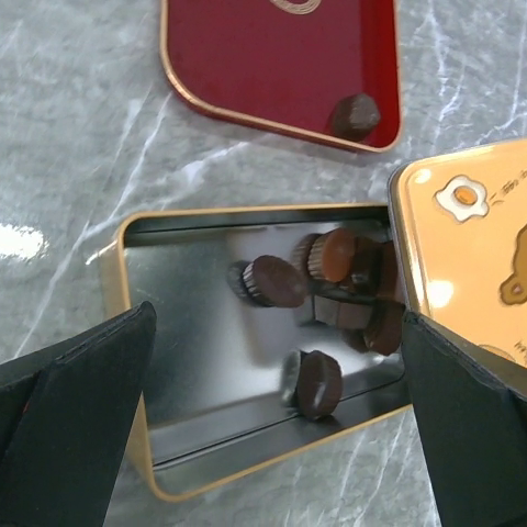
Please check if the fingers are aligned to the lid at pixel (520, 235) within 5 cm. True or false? false
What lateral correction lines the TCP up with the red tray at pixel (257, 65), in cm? 1.9 cm left, approximately.
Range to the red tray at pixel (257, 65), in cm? 26.2 cm.
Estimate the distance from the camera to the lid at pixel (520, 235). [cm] That's 18.3 cm.
